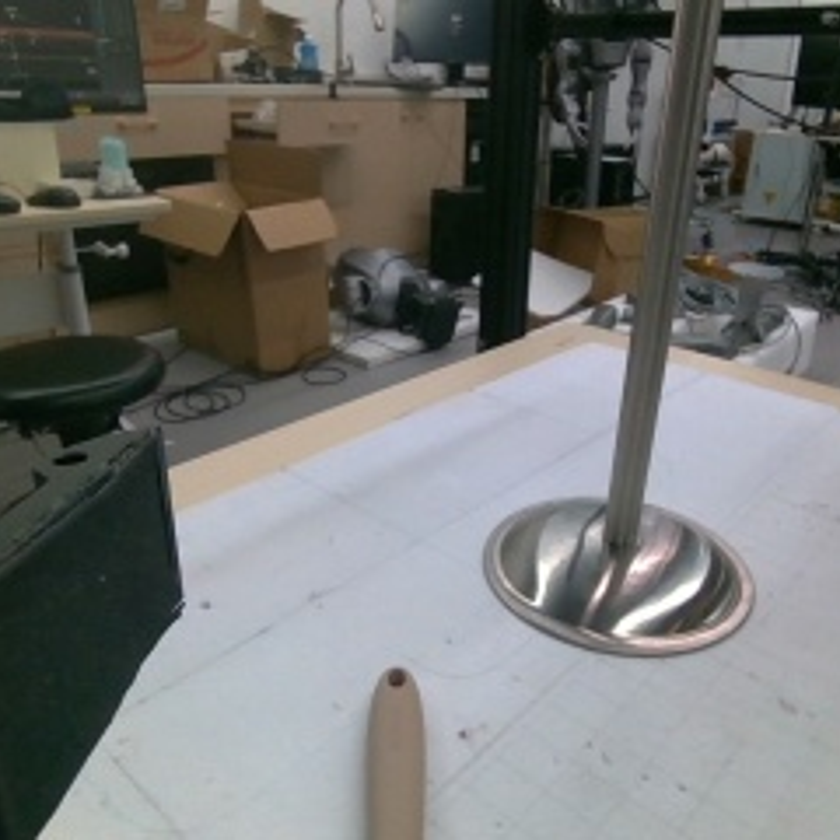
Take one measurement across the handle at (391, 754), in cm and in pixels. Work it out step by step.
Actual size ≈ 2.2 cm
Edges: (369, 754), (425, 754)
Size in the image = 425 − 369 = 56 px
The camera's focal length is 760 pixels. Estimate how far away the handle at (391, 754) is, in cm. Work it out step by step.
Distance from the camera = focal length × actual size / size in the image = 760 × 2.2 / 56 = 29.9 cm
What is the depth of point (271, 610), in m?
0.390
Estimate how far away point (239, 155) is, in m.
2.702
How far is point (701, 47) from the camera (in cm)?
32.4
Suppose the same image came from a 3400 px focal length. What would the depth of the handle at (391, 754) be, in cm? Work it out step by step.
Distance from the camera = focal length × actual size / size in the image = 3400 × 2.2 / 56 = 133.6 cm
